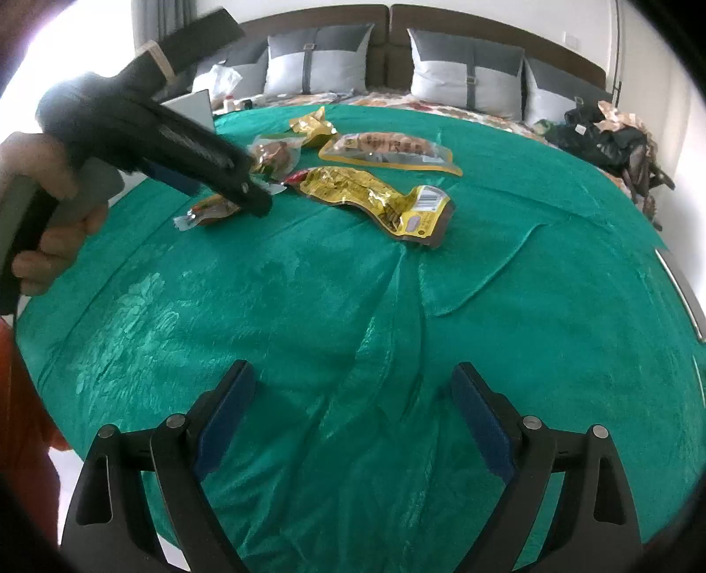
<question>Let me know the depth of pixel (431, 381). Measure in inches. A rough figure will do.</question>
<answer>Approximately 5in.</answer>
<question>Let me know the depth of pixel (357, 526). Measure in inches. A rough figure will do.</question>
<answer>Approximately 3in.</answer>
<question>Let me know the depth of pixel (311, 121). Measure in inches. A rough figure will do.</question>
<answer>Approximately 14in.</answer>
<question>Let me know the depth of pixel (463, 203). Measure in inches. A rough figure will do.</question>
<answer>Approximately 9in.</answer>
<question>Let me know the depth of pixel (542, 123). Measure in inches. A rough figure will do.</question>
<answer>Approximately 32in.</answer>
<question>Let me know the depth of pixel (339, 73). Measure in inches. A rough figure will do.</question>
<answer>Approximately 40in.</answer>
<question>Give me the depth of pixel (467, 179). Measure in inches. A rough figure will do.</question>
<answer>About 10in from the camera.</answer>
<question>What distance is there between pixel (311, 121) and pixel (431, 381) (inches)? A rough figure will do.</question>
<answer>Close to 15in.</answer>
